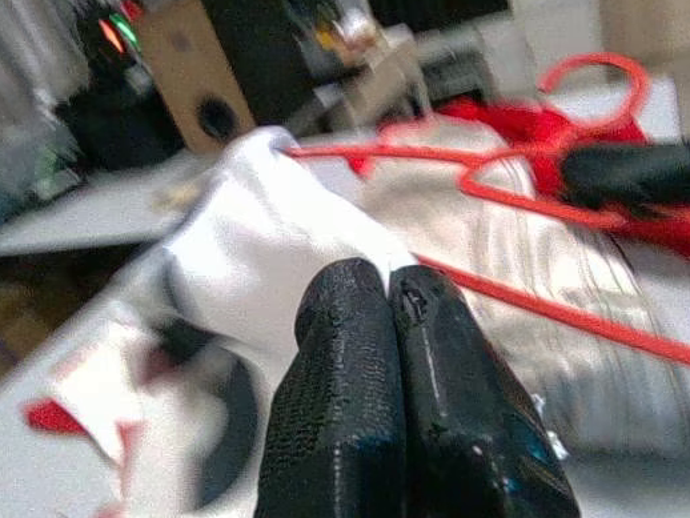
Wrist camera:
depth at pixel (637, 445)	12 inches.
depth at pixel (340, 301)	3 inches.
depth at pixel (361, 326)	3 inches.
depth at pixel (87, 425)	20 inches.
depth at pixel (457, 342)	3 inches.
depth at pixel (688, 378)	14 inches.
